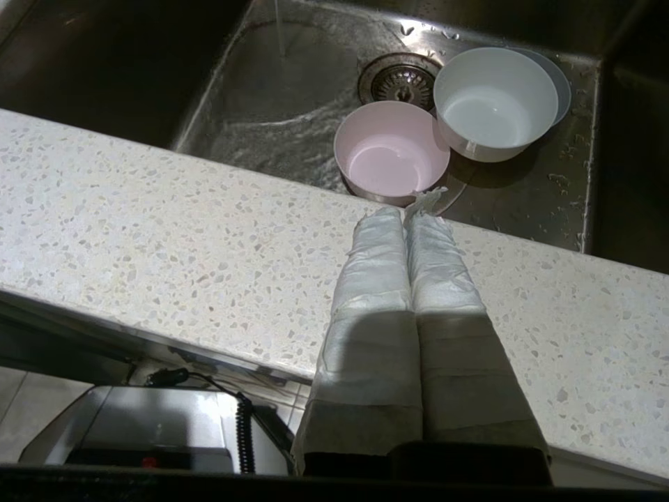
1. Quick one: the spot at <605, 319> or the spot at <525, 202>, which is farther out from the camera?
The spot at <525, 202>.
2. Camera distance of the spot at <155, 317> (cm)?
22 centimetres.
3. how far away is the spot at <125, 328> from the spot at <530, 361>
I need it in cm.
19 centimetres.
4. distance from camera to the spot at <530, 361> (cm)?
20 centimetres.
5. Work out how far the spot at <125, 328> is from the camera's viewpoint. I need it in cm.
22 centimetres.
